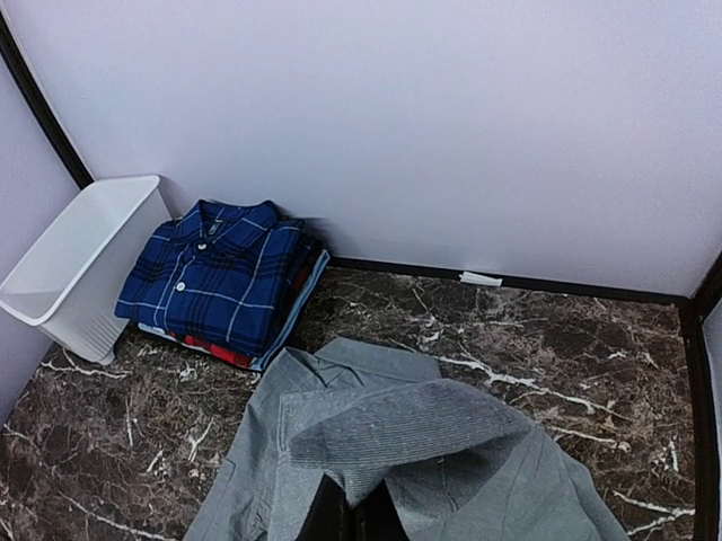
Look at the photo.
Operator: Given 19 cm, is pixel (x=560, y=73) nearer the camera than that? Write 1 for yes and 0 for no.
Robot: 0
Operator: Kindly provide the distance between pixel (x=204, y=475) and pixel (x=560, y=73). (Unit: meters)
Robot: About 0.618 m, straight-line.
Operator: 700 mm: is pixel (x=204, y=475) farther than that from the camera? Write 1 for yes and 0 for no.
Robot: 0
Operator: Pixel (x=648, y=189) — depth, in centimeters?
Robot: Its depth is about 36.8 cm.
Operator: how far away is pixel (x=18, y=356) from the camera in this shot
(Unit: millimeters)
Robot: About 583 mm from the camera.
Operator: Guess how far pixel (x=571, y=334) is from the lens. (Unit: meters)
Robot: 0.450 m, roughly.
